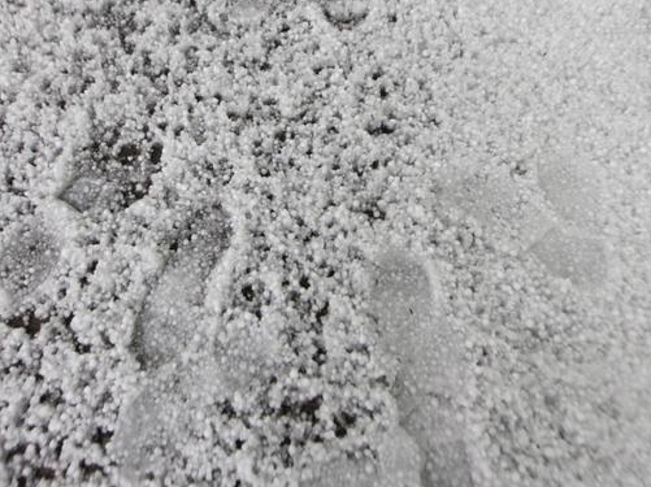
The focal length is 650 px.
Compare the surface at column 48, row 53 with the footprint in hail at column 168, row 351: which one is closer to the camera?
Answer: footprint in hail at column 168, row 351
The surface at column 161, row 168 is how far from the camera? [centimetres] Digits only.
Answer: 72.2
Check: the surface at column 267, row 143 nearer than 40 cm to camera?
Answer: no
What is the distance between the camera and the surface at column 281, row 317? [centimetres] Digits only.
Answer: 64.7
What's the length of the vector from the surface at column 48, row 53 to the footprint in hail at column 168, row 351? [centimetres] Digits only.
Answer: 39.2
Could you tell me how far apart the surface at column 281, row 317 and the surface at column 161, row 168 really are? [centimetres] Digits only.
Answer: 21.4
